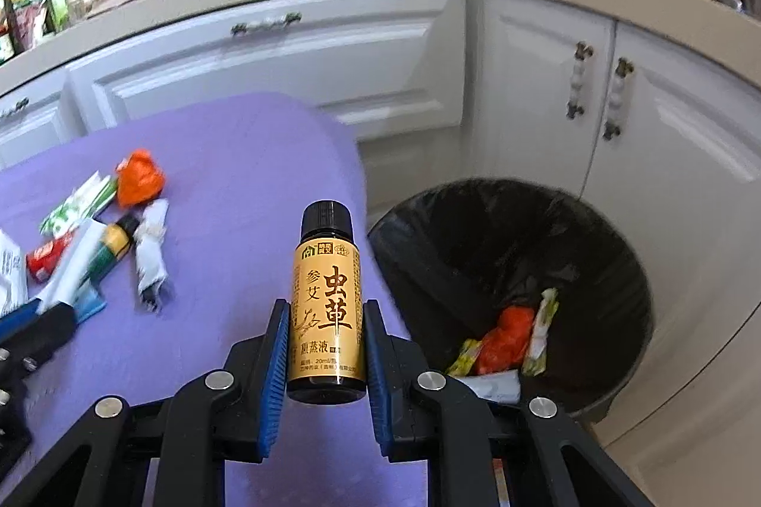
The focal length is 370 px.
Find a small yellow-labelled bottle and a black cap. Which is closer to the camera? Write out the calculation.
Small yellow-labelled bottle: pixel (327, 370), depth ≈ 9.4 cm
Black cap: pixel (324, 217), depth ≈ 13.3 cm
Depths: 9.4 < 13.3
Closer to the camera: small yellow-labelled bottle
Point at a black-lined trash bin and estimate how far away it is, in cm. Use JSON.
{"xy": [463, 252], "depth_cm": 40.3}
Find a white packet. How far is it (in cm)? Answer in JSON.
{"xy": [149, 236], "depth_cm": 21.8}
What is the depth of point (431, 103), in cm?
73.2
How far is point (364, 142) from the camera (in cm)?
81.2
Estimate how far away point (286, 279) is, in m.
0.20
